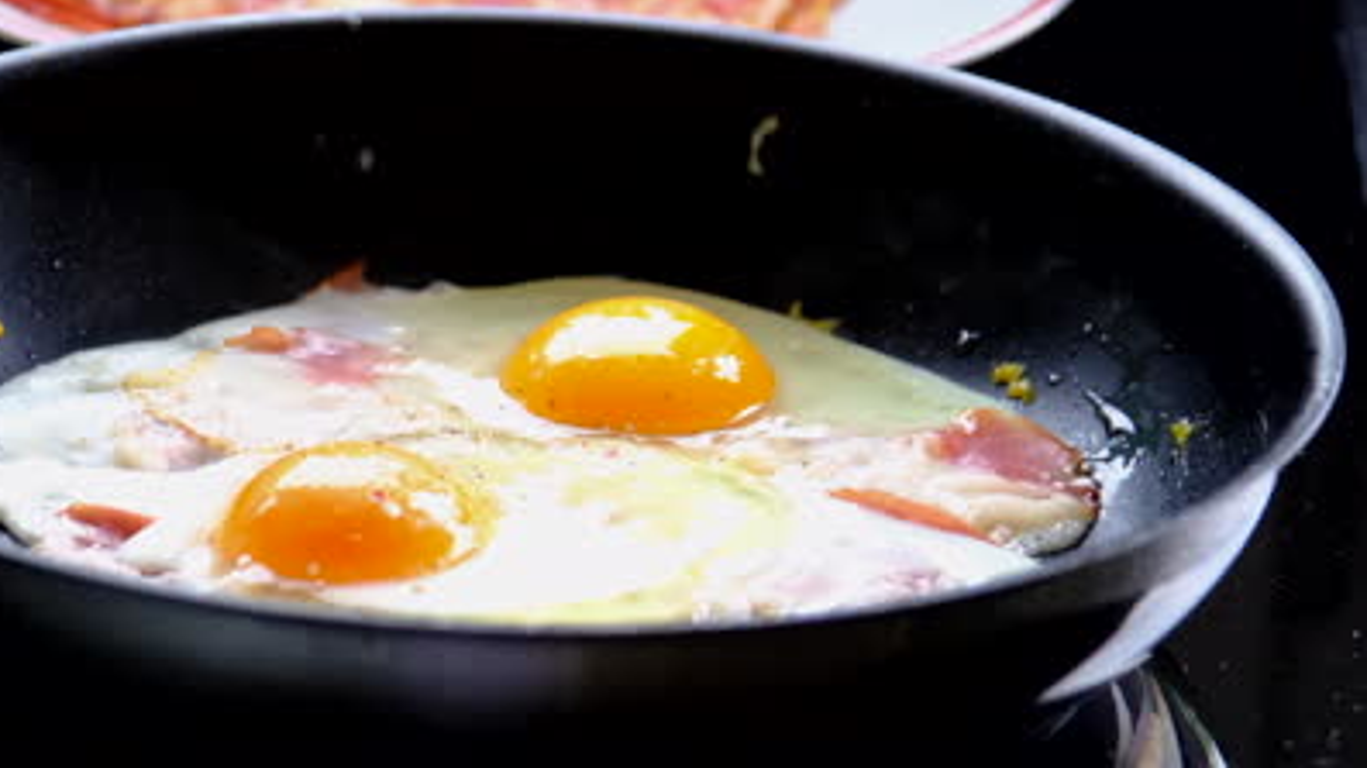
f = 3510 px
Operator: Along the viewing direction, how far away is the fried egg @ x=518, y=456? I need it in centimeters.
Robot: 54.4 cm
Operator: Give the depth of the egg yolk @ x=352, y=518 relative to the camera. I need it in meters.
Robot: 0.508 m
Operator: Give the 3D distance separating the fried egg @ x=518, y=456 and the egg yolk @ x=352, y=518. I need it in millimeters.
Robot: 44 mm
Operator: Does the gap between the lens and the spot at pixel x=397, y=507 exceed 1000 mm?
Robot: No
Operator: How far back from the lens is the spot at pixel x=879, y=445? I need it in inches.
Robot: 22.2 in
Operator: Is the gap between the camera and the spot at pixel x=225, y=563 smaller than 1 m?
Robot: Yes
